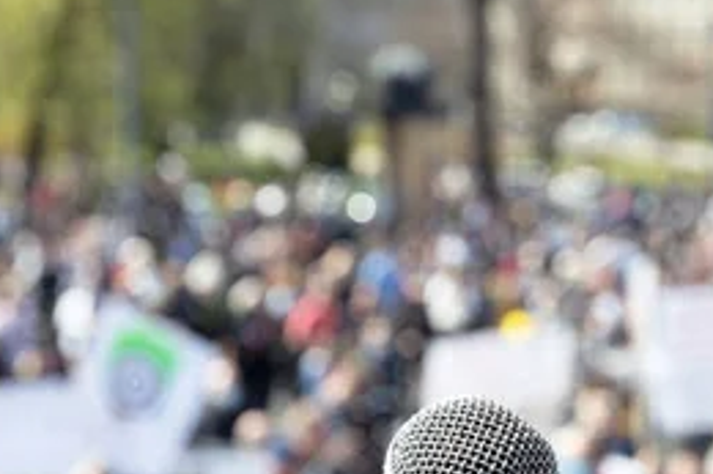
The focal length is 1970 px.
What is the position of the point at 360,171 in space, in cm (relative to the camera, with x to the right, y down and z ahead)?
(12, -188, 5670)

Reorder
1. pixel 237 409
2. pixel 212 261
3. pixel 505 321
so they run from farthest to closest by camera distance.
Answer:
1. pixel 212 261
2. pixel 505 321
3. pixel 237 409

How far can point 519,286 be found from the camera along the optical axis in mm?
20368

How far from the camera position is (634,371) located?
1450cm

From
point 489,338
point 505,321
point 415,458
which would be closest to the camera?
point 415,458

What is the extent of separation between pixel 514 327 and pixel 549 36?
4440 centimetres

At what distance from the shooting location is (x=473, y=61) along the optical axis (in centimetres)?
4112

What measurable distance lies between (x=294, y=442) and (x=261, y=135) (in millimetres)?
64767

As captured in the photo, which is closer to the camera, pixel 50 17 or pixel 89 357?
pixel 89 357

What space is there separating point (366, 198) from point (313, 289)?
60.3 feet

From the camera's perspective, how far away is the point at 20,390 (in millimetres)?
8148

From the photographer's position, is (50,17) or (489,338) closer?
(489,338)

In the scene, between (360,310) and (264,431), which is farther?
(360,310)

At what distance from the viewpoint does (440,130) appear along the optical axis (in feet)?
122

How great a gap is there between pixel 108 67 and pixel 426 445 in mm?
39098

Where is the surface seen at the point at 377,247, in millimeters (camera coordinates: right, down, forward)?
(228, 122, 21857)

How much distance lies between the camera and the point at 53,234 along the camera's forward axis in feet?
87.8

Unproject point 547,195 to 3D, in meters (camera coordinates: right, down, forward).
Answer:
(4.46, -0.96, 46.06)

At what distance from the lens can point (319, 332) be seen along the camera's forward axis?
52.7 ft

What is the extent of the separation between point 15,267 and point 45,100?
55.6 feet

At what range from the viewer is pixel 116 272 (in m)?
18.5

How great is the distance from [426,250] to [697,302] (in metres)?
14.6

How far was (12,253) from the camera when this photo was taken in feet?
76.5
